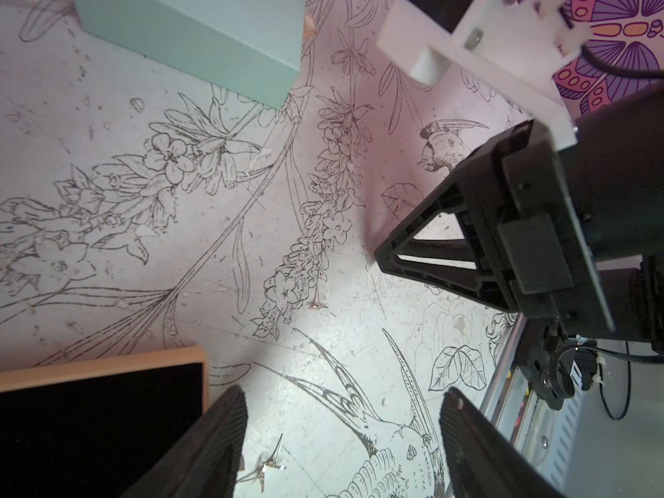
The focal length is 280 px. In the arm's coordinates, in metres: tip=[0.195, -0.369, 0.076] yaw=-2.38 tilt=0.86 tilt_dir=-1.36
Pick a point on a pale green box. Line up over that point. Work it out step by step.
Pale green box: at (233, 42)
Where the gripper would land: (281, 371)
Gap right in the image ≈ -0.044 m
Gap up in the image ≈ 0.140 m
Image right, in the arm's axes = (cos(yaw), sin(yaw)) = (cos(-2.38), sin(-2.38)) = (-0.724, -0.690)
Image up, in the arm's axes = (-sin(yaw), cos(yaw)) = (0.690, -0.724)
Move = gap right × image right + gap up × image up = -0.044 × (-0.724, -0.690) + 0.140 × (0.690, -0.724) = (0.128, -0.071) m
Goal = tip + move = (0.195, -0.369) + (0.128, -0.071) = (0.323, -0.440) m
Distance to move = √(0.128² + (-0.071)²) = 0.146 m
Lined up before moving (within 0.02 m)? 0.146 ≥ 0.02, so no
